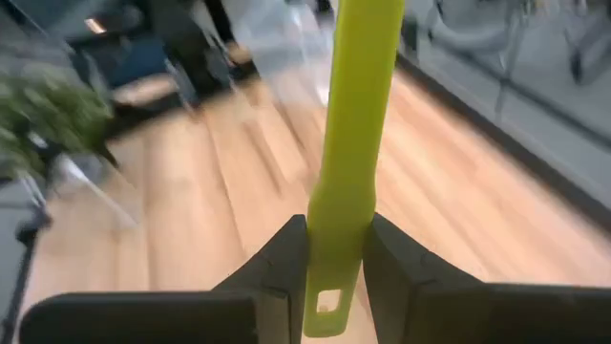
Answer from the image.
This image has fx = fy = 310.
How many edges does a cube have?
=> A cube has 12 edges.
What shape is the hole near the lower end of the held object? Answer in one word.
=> Rectangular
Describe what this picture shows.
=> A black gripper holds a long yellow-green object upright in front of a blurry room with a brown wood-look surface and a green plant on the left.
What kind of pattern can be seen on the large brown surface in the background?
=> It has long stripes in lighter and darker brown, like wooden boards.
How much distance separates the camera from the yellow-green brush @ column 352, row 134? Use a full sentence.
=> The yellow-green brush @ column 352, row 134 appears at a camera distance of 80 mm.
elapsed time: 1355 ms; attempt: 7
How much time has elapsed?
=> 1355 ms
